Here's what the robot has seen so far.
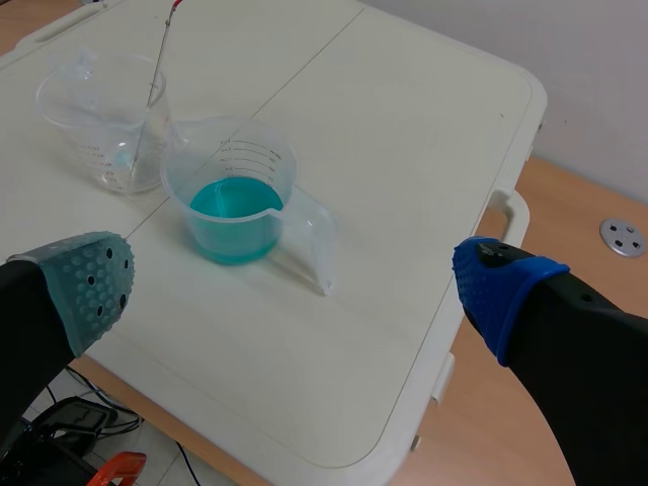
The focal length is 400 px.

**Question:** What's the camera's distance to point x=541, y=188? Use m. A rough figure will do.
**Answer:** about 0.70 meters

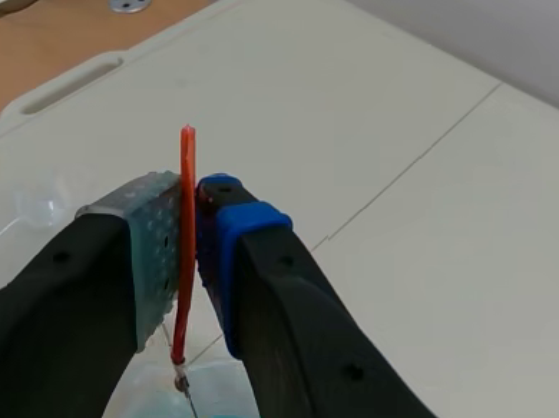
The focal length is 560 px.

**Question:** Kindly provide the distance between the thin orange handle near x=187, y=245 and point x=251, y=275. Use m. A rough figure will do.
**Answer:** about 0.04 meters

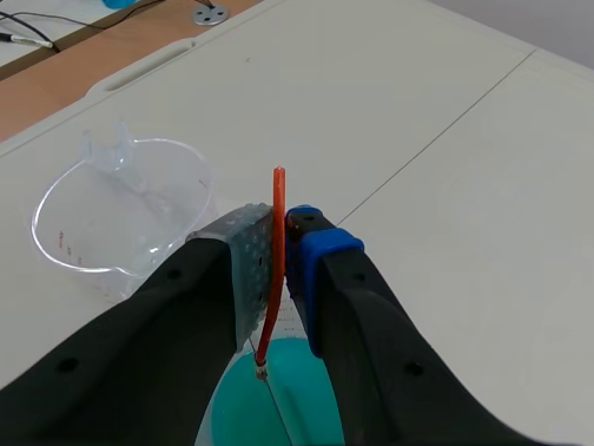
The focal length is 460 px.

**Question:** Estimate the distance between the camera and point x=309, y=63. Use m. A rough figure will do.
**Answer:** about 0.45 meters

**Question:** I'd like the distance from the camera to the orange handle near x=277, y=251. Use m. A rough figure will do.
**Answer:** about 0.12 meters

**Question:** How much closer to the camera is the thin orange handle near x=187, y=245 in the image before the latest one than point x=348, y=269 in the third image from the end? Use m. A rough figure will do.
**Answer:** 0.22 meters

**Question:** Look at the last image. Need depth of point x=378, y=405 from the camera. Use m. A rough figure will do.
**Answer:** about 0.06 meters

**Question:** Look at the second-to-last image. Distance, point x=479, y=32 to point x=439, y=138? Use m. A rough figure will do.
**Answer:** about 0.25 meters

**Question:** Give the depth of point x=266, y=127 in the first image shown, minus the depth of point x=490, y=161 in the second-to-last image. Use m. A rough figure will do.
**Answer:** -0.14 meters

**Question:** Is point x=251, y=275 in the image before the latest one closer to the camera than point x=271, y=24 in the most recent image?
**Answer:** yep

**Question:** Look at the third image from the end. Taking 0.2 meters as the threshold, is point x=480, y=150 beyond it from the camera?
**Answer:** yep

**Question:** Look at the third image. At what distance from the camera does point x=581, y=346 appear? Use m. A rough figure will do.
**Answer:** about 0.27 meters

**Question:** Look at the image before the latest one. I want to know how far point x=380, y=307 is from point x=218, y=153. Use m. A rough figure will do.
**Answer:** about 0.17 meters

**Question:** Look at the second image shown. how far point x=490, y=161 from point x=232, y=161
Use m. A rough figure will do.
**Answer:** about 0.20 meters

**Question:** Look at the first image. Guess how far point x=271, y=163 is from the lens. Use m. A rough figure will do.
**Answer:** about 0.32 meters

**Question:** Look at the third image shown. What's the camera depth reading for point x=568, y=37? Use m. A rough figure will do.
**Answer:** about 0.53 meters

